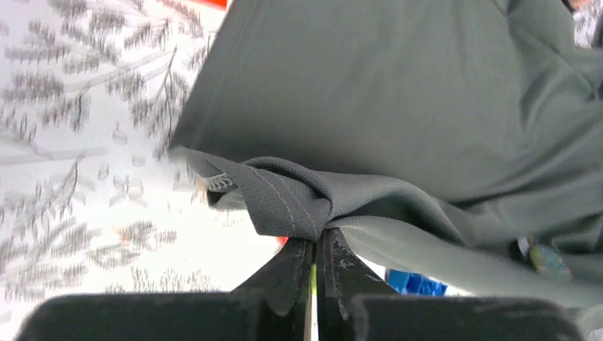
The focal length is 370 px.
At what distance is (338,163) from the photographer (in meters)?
0.255

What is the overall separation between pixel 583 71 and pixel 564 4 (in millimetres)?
61

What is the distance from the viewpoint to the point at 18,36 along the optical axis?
0.181 m

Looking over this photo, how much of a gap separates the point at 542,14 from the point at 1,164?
15.03 inches

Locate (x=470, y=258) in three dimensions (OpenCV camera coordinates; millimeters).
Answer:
(134, 70, 277)

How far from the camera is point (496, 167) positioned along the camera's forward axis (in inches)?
12.60

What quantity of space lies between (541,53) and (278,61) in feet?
0.775

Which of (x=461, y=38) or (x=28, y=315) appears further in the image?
(x=461, y=38)

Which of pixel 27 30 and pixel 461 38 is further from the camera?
pixel 461 38

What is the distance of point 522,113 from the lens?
32.3 centimetres

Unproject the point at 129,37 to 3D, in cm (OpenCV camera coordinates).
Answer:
(-8.9, -6.9, 19.9)

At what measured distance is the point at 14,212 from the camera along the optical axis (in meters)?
0.190

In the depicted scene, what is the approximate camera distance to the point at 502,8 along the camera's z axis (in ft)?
0.966

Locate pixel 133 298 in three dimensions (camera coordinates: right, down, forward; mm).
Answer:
(-15, 12, 34)

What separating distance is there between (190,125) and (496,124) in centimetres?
25.6

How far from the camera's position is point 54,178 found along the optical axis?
19.4 centimetres

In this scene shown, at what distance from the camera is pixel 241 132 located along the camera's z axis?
22.7 cm

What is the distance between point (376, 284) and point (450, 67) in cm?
25.2

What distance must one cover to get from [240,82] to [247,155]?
0.044 metres

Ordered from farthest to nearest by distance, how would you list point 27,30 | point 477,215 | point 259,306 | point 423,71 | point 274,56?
point 477,215, point 423,71, point 274,56, point 27,30, point 259,306

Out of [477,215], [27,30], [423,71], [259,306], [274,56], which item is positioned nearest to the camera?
[259,306]

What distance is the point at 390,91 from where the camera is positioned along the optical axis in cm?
26.5

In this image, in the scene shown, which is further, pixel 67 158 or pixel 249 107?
pixel 249 107
